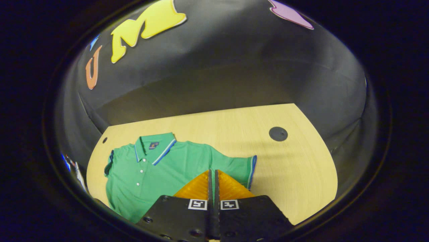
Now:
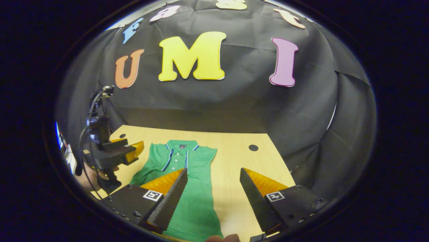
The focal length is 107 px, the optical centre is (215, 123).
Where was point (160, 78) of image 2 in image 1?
[113, 61]
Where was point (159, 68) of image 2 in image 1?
[111, 51]
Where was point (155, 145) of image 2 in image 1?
[125, 147]
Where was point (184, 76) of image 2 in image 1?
[132, 44]
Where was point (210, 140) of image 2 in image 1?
[198, 129]
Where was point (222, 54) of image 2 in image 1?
out of view
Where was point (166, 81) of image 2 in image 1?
[118, 60]
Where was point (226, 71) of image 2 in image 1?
[187, 11]
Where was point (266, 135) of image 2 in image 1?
[294, 106]
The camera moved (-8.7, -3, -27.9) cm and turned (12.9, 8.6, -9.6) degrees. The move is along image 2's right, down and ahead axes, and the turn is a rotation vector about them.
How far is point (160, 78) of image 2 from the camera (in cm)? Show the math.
Same point in image 1: (113, 61)
Lens distortion: too large to triangulate
Estimated depth ≈ 46.4 cm
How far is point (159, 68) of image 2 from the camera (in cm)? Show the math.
Same point in image 1: (111, 51)
Lens distortion: too large to triangulate
Estimated depth ≈ 43.4 cm
